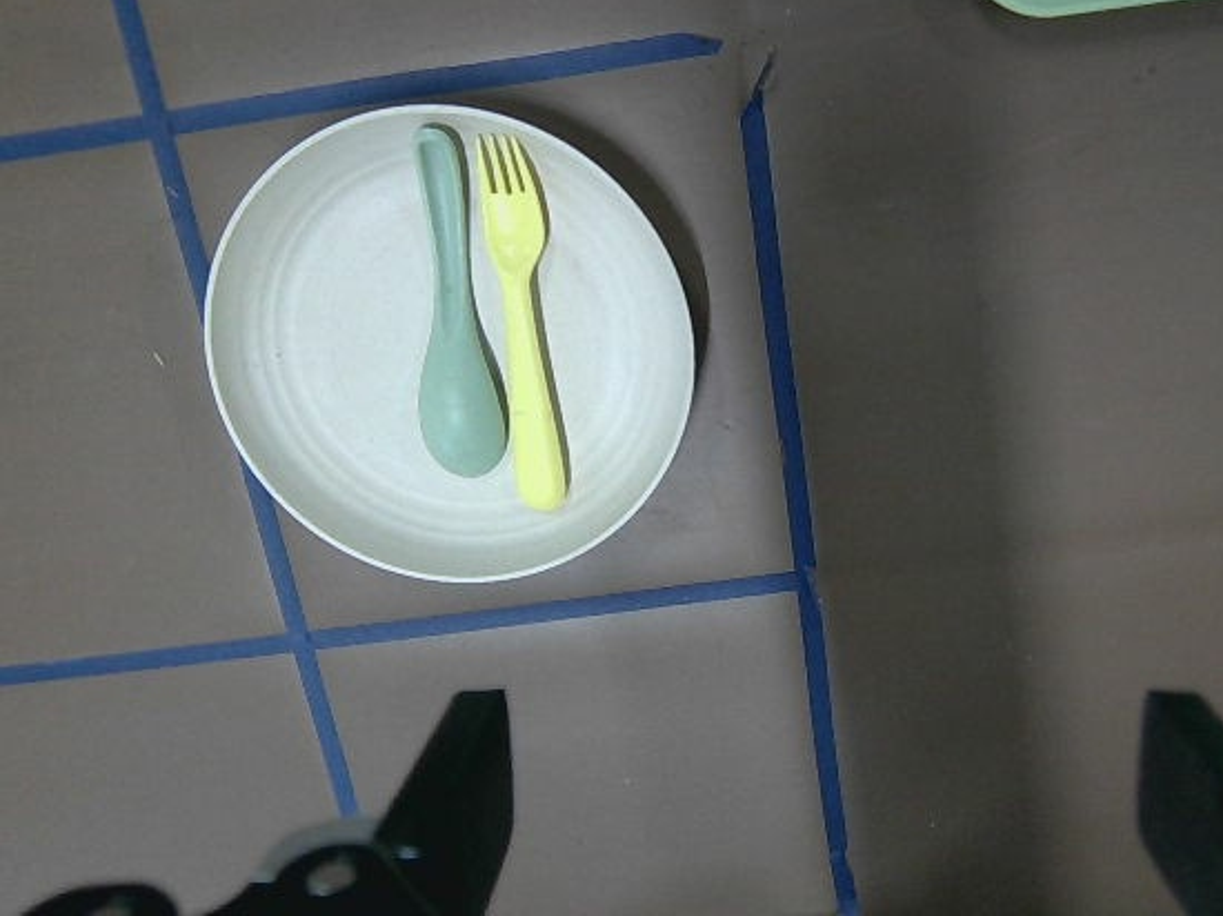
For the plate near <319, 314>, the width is 20.2 centimeters.
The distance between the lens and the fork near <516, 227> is 42.1 centimeters.
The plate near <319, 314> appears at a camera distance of 44.3 centimeters.
